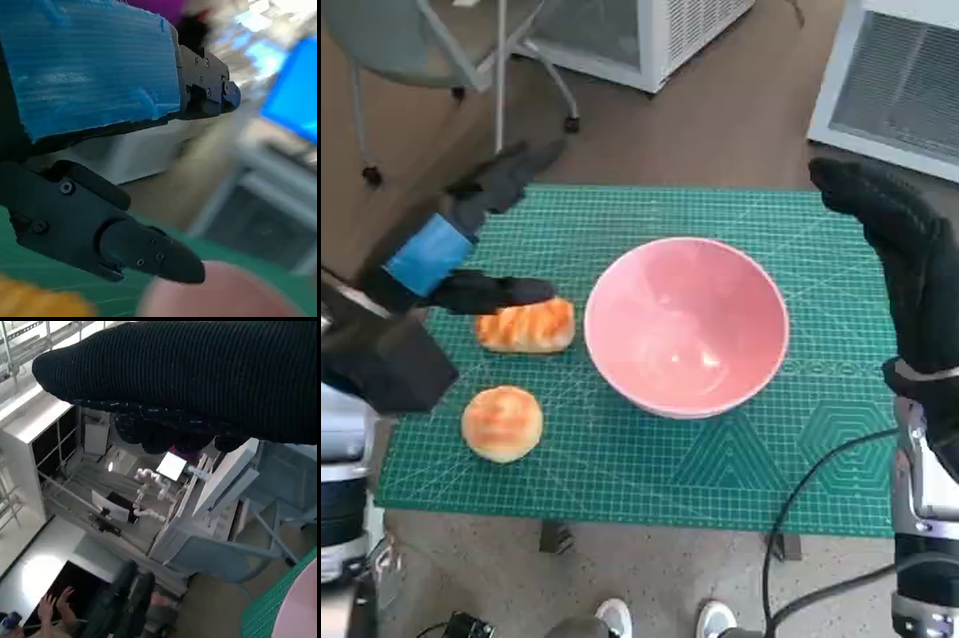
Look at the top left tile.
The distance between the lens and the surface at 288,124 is 1.098m.
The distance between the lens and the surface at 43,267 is 0.318m.
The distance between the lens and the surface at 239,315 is 0.304m.
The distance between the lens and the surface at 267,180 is 1.037m.
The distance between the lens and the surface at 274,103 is 1.100m.
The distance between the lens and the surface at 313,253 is 1.111m.
